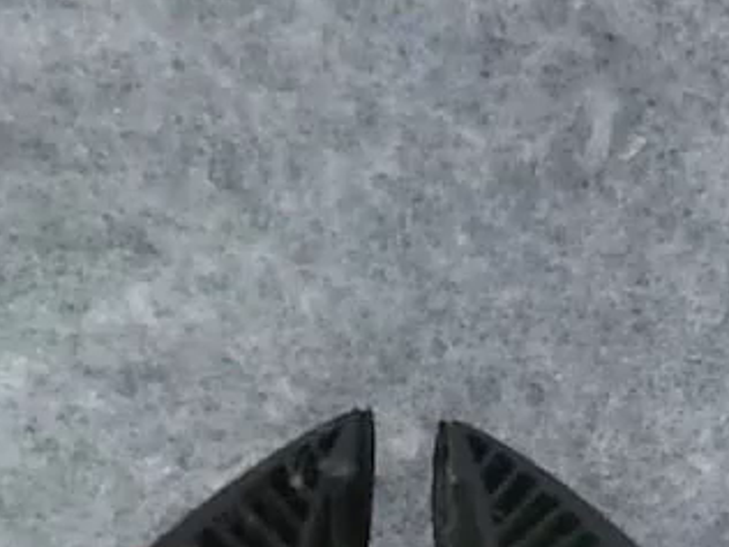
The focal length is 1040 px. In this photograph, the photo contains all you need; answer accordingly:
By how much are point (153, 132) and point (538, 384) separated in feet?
0.288

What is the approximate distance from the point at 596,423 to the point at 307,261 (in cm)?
6.4

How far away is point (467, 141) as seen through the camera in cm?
20.4

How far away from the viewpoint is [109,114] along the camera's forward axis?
0.203m

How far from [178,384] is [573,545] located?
10.8 centimetres

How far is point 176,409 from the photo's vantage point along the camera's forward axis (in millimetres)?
198

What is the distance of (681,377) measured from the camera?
200 mm

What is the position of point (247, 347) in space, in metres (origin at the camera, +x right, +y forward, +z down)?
(-0.022, 0.200, 0.014)

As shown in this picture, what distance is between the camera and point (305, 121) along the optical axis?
203 mm

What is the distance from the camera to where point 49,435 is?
198mm

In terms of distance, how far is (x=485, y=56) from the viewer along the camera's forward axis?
20.5 centimetres

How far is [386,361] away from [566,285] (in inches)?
1.51

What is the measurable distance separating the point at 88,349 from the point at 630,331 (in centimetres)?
10.3

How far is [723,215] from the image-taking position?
7.99 inches

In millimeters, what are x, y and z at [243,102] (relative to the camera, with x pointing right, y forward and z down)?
(-23, 204, -33)

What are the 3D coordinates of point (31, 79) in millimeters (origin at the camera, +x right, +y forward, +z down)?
(-61, 203, -36)

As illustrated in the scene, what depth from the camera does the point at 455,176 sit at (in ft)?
0.666

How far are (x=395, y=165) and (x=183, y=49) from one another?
4.6cm
